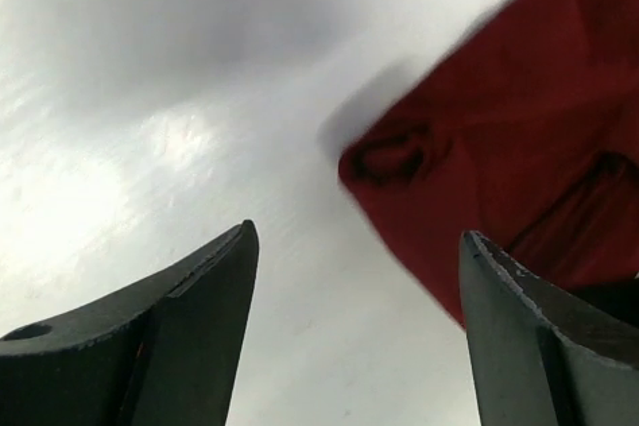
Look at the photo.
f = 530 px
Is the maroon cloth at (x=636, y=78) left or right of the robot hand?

right

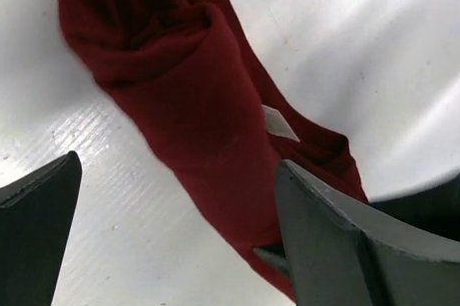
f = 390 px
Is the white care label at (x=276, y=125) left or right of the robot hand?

right

